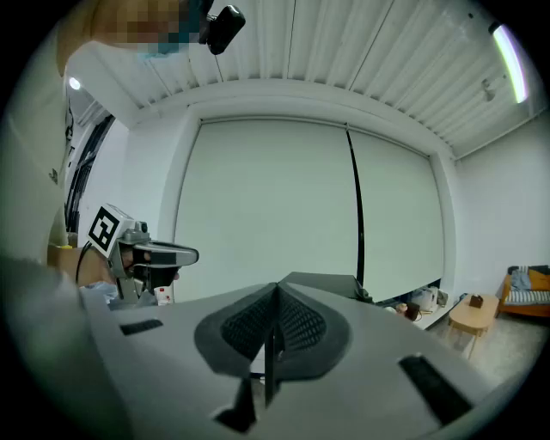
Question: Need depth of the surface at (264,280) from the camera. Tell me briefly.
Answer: Roughly 103.5 cm from the viewpoint.

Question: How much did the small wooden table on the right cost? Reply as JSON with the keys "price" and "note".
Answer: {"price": null, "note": "The photo doesn't show what the table cost."}

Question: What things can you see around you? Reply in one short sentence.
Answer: I can see a gripper with a black-and-white marker, pale window blinds, a small wooden table, a wooden seat with blue fabric, a ceiling light and part of a person.

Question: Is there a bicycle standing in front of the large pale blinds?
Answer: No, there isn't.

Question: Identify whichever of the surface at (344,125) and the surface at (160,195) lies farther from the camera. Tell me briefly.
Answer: I think the surface at (344,125).

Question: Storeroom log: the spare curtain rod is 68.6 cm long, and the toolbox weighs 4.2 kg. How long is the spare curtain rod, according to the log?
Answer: 68.6 cm

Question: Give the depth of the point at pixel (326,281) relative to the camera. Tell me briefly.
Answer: Somewhere near 59.3 cm.

